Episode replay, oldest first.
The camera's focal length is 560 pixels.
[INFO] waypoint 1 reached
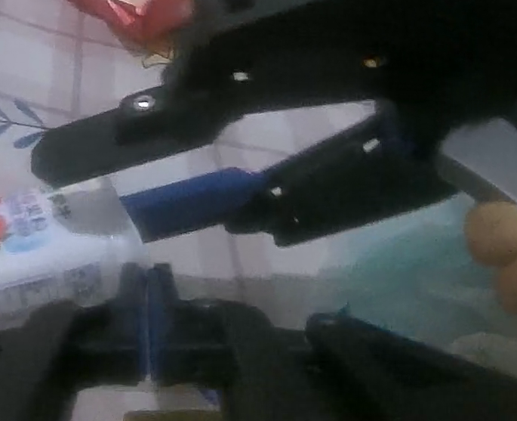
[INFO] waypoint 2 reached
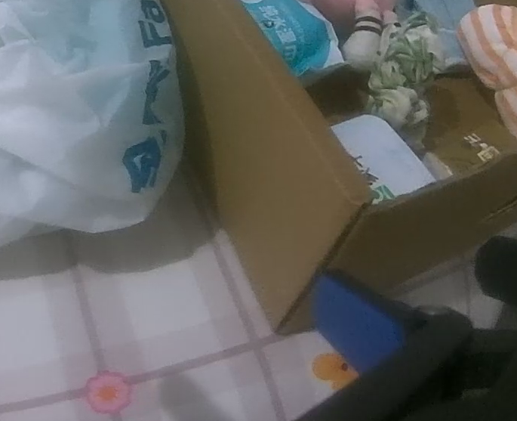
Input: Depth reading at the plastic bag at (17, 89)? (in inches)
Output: That's 7.6 inches.
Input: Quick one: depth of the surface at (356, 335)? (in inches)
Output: Somewhere near 4.9 inches.
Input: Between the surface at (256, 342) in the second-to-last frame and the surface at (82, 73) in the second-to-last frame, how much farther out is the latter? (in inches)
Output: Roughly 8.3 inches farther from the camera.
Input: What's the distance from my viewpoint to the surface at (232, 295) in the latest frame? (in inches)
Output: It's 10.9 inches away.
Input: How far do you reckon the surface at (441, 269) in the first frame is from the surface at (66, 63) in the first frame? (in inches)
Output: Close to 9.0 inches.
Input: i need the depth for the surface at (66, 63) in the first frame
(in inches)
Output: It's about 11.8 inches away.
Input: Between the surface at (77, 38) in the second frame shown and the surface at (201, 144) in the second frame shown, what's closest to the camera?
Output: Going with the surface at (77, 38) in the second frame shown.
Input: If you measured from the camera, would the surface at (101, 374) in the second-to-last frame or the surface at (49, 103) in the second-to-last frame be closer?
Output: The surface at (101, 374) in the second-to-last frame is in front.
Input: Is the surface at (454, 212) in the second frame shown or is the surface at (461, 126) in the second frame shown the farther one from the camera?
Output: The surface at (461, 126) in the second frame shown.
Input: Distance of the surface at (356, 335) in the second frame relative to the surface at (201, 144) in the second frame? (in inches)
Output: Roughly 6.9 inches.
